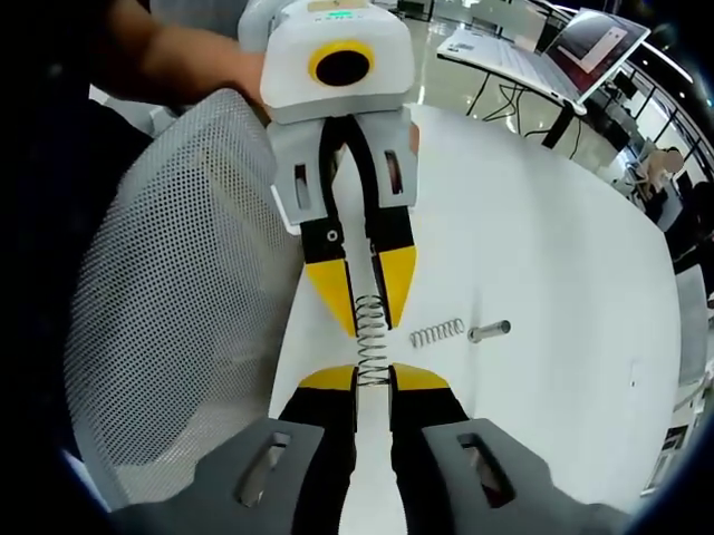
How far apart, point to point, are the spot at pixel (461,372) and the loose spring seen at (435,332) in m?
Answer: Roughly 0.050 m.
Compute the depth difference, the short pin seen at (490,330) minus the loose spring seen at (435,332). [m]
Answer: Roughly -0.040 m.
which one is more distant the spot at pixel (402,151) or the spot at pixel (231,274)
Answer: The spot at pixel (231,274).
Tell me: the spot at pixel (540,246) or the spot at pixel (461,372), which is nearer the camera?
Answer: The spot at pixel (461,372).
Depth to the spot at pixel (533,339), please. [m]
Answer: Roughly 0.212 m.
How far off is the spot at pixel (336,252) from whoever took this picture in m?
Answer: Roughly 0.124 m.
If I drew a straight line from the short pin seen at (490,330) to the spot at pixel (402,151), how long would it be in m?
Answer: Roughly 0.157 m.
